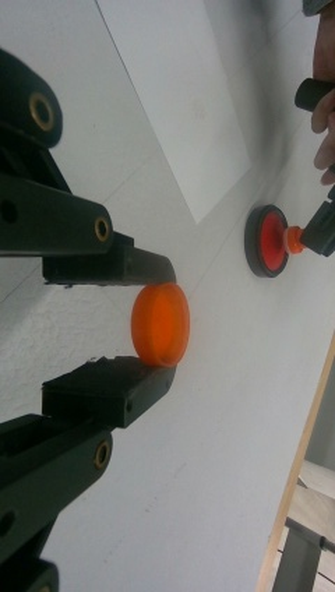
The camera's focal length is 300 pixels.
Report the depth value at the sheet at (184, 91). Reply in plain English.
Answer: Somewhere near 8.3 in.
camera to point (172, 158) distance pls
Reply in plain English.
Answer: Somewhere near 8.1 in.
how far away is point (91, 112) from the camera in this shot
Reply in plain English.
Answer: Point (91, 112) sits about 6.3 in away.
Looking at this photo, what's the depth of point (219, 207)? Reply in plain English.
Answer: It's 9.6 in away.
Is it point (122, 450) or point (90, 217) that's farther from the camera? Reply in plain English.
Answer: My answer is point (122, 450).
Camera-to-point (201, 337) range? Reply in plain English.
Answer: 9.3 in or so.
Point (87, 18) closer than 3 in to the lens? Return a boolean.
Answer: false
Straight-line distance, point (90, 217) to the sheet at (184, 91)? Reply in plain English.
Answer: My estimate is 7.7 in.
